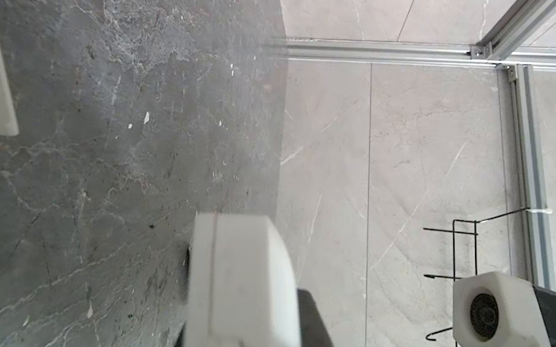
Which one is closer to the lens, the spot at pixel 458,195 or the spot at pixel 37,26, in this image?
The spot at pixel 37,26
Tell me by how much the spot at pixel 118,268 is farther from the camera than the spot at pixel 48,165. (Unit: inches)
2 inches
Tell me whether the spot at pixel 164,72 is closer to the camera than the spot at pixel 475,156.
Yes
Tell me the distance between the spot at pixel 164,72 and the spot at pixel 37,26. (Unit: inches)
4 inches
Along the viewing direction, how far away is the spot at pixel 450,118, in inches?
34 inches
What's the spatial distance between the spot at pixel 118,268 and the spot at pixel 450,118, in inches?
32 inches
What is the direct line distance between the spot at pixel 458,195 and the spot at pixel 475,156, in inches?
3 inches
